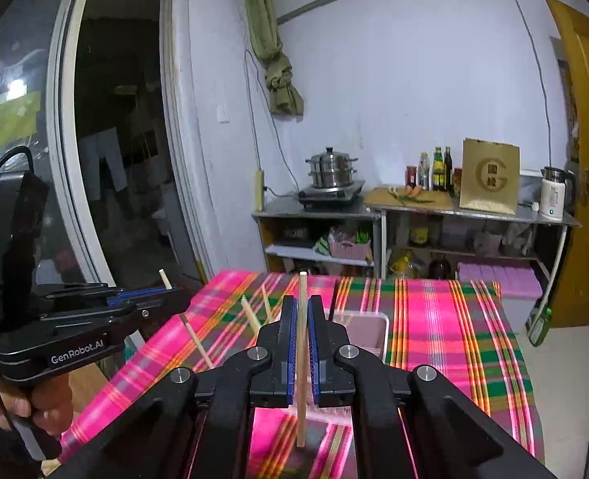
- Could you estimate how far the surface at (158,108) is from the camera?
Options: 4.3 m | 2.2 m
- 2.2 m
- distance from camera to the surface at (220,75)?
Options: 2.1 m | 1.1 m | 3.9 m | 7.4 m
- 1.1 m
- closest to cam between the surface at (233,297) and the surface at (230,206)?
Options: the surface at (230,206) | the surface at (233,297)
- the surface at (233,297)
